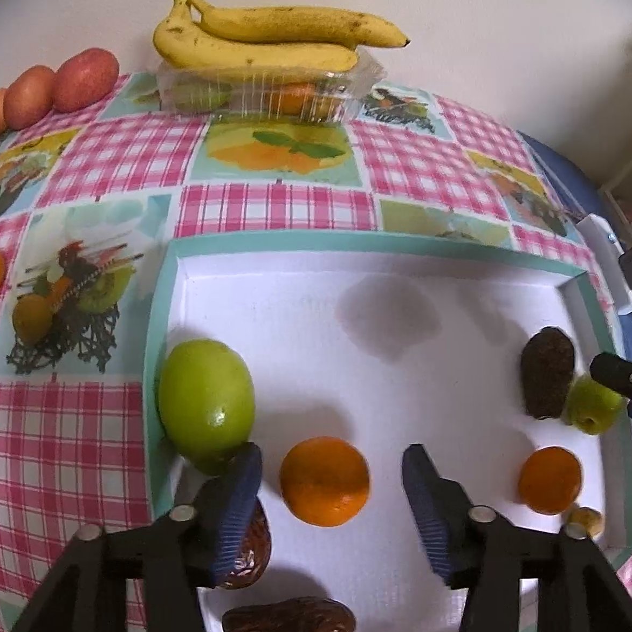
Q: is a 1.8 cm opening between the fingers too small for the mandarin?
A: Yes.
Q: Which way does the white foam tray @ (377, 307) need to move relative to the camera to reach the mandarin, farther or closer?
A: Closer.
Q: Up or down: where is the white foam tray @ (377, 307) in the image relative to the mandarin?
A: Up.
